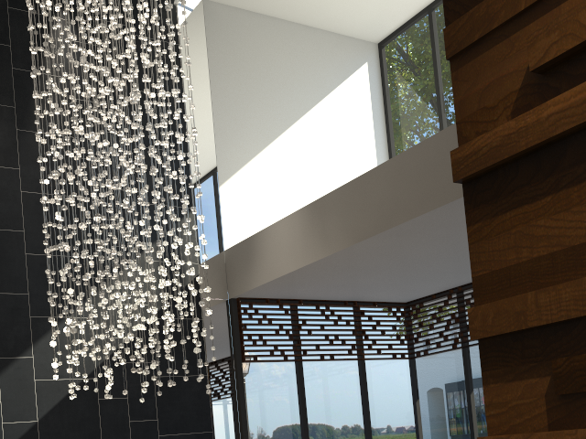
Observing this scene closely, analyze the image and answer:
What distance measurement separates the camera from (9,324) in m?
6.77

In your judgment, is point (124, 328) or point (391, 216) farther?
point (124, 328)

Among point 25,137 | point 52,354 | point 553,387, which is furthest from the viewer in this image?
point 25,137

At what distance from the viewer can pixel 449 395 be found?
8457mm

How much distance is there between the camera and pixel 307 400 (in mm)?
8144

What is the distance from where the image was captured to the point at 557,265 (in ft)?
3.41

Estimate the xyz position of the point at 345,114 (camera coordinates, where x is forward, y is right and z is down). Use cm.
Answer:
(952, 60, -115)

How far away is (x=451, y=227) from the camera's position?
6.07 m

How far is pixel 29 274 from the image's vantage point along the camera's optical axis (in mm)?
7005

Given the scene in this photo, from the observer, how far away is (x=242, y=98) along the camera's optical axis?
879 cm

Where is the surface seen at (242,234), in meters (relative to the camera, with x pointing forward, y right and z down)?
(8.31, -0.52, 0.17)

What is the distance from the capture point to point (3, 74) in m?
7.45

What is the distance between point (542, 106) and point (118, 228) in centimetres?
556

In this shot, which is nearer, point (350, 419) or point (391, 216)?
point (391, 216)

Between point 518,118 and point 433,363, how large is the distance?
7.92 m

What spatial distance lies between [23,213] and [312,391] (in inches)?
131

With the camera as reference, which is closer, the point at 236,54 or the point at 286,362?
the point at 286,362

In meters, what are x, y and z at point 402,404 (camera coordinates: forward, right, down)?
(8.81, 1.25, 2.09)

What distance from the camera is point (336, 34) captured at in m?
9.77

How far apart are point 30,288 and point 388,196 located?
3241 mm

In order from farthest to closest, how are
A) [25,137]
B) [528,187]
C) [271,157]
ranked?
[271,157], [25,137], [528,187]

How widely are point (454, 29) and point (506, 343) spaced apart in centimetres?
47

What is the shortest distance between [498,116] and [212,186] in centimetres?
721
